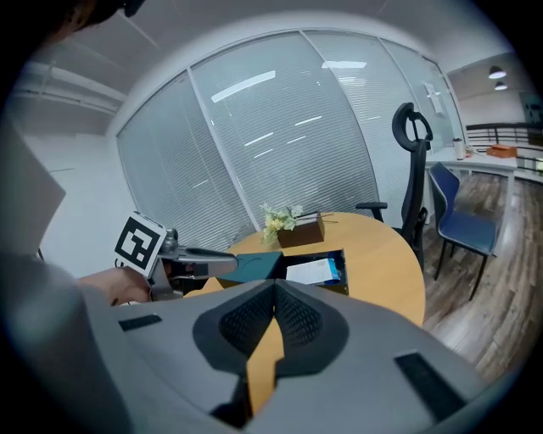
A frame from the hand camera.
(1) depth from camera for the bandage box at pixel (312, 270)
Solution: around 34.7 cm
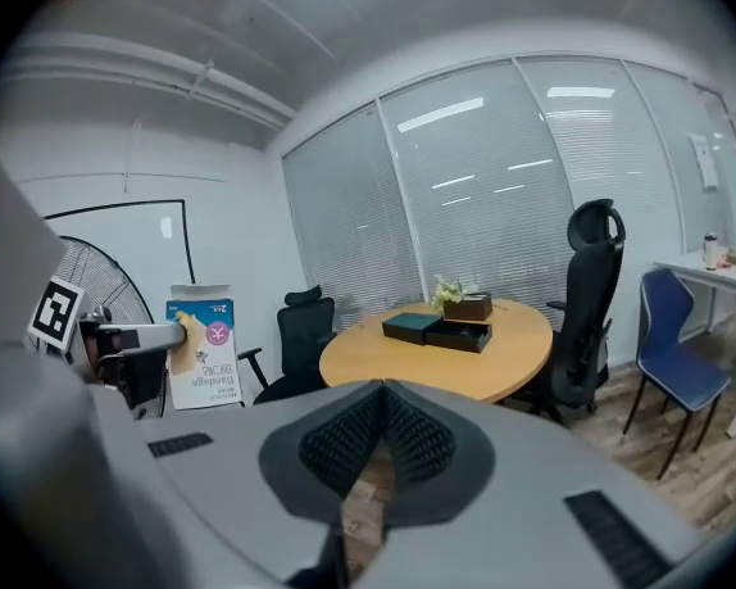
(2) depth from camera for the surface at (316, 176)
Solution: around 152.5 cm
